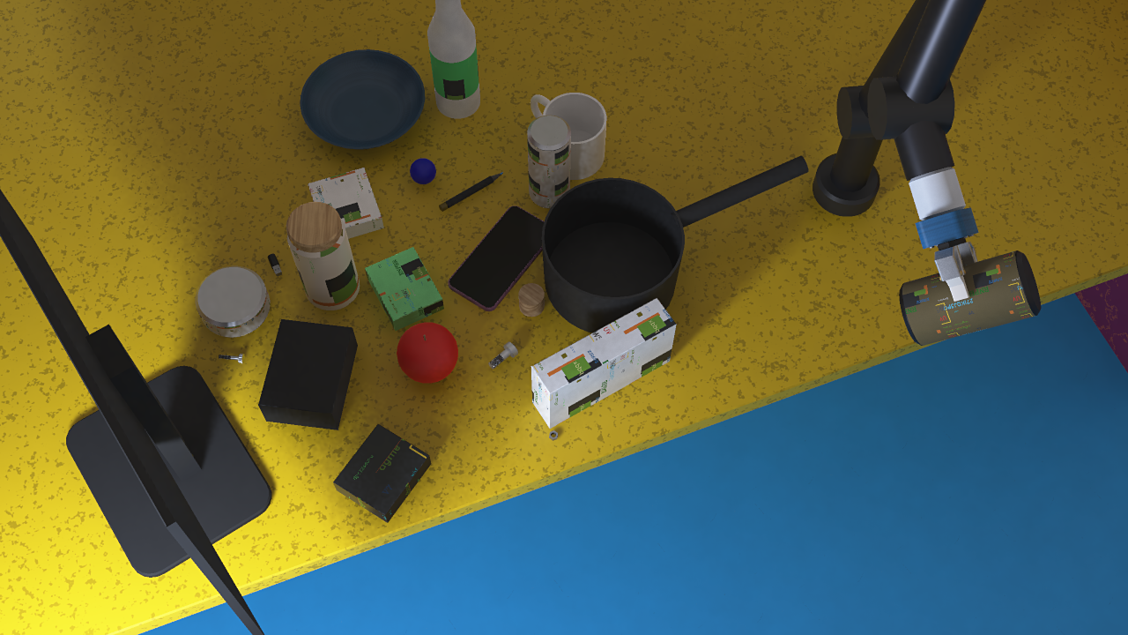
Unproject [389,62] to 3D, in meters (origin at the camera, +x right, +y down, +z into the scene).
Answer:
(-0.237, -0.345, 1.726)

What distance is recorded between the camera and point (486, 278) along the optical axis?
62.43 inches

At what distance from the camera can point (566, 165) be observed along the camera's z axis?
1574 mm

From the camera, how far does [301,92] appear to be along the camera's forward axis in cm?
169.1

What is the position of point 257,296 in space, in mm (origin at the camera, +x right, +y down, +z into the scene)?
(-370, -25, 1540)

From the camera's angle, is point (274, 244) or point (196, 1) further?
point (196, 1)

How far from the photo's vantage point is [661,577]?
6.766ft

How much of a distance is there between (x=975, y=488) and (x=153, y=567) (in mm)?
1358

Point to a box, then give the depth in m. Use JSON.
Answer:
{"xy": [308, 374], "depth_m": 1.477}

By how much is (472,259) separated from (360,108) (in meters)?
0.287

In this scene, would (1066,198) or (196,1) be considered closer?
(1066,198)

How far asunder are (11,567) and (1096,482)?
167.6 cm

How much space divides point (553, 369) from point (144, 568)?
502mm

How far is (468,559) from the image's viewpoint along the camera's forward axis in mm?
2074

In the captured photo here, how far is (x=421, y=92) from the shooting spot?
169.5cm

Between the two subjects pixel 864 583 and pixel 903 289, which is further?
pixel 864 583

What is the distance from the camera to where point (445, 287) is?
5.213 feet

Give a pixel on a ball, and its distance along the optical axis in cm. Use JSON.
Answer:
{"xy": [423, 171], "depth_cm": 163.4}

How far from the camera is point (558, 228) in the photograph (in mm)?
1585
